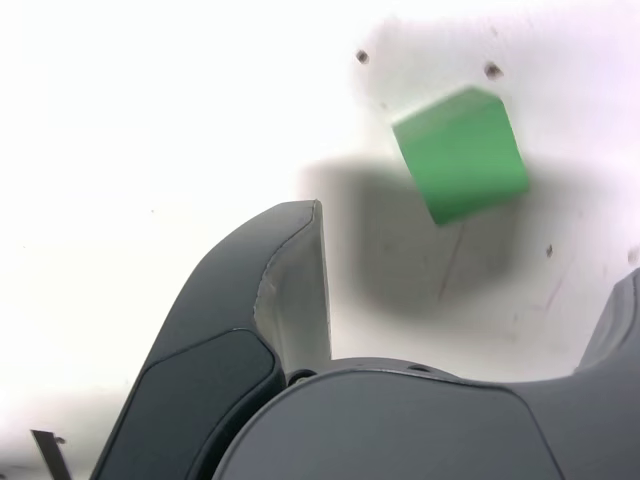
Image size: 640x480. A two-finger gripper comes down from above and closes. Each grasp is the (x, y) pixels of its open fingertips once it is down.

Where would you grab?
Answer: [[389, 181], [520, 116]]

